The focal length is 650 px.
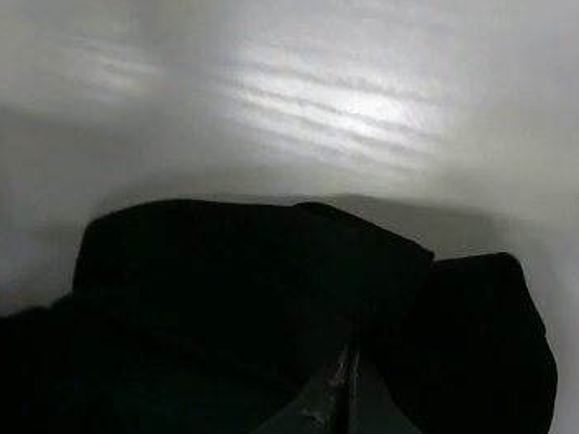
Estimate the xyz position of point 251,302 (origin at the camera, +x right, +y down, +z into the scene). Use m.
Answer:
(-0.011, 0.026, 0.196)

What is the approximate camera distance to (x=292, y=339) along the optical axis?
190 millimetres

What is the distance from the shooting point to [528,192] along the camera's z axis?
0.611 ft

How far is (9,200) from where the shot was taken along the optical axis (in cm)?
23.9

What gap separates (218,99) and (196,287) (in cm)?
5.9

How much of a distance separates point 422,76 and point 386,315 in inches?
2.81

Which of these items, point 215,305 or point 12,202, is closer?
point 215,305

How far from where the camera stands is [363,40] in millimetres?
194

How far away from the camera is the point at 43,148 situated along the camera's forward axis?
9.10 inches

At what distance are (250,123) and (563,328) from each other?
0.384 ft

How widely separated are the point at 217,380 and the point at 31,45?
0.125 meters

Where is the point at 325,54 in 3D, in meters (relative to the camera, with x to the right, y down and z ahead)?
(0.011, -0.048, 0.198)

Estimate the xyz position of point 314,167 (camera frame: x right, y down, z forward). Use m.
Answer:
(0.008, -0.015, 0.205)

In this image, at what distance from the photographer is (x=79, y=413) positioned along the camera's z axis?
0.686 feet

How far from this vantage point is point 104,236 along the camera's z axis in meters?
0.221

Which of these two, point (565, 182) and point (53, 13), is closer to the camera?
point (565, 182)

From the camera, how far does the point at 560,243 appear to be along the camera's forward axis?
0.608ft

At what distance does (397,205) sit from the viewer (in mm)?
198

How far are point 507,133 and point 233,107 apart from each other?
0.277ft

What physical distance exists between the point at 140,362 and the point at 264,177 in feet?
0.231

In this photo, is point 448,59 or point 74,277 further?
point 74,277
